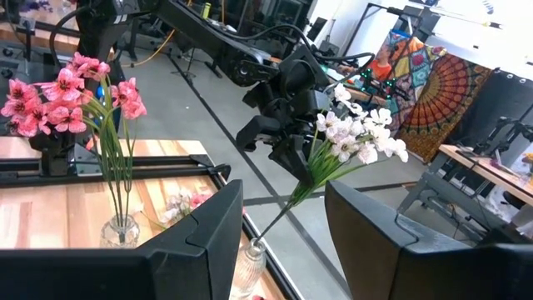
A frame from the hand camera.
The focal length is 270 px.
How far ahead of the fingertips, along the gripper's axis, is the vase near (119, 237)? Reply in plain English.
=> Around 9.4 in to go.
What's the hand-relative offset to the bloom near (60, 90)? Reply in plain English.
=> 9.6 in to the left, 0.4 in up and 8.3 in forward, gripper frame.
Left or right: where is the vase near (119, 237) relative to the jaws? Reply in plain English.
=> It's left for the vase near (119, 237).
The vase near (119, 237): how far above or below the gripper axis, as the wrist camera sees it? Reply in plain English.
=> You need 8.5 in down.
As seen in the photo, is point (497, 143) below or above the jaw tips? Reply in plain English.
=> Point (497, 143) appears above the jaw tips in the photo.
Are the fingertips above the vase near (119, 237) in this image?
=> Yes.
